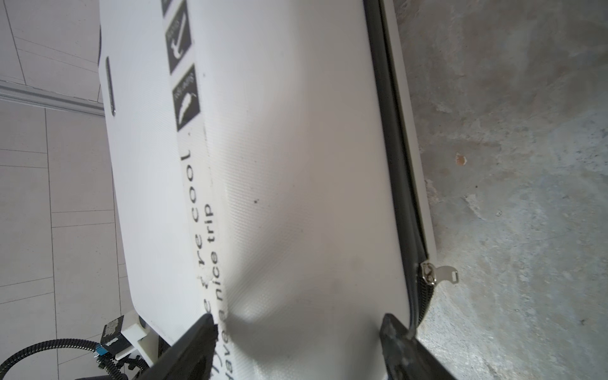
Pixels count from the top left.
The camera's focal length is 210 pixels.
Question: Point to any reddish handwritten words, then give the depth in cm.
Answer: This photo doesn't show any reddish handwritten words.

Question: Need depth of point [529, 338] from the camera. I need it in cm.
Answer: Approximately 17.8 centimeters.

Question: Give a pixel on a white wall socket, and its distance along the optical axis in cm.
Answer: This photo doesn't show any white wall socket.

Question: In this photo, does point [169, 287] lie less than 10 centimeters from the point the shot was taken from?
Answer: Nope

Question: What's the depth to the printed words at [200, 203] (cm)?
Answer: Close to 9.4 centimeters.

